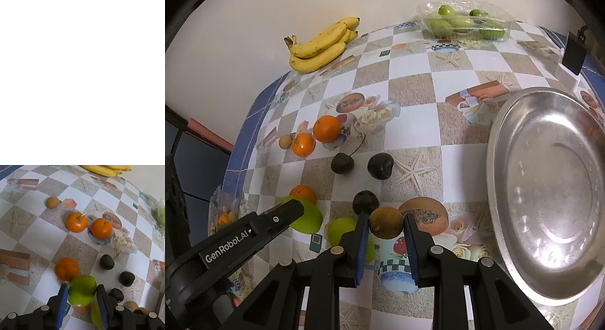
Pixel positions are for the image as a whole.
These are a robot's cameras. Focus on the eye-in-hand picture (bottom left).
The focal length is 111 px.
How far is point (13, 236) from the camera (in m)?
0.16
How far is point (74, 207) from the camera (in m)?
0.22
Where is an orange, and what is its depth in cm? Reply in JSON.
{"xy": [66, 268], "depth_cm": 14.7}
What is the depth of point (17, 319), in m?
0.06
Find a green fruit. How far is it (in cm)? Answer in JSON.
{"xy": [81, 290], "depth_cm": 11.9}
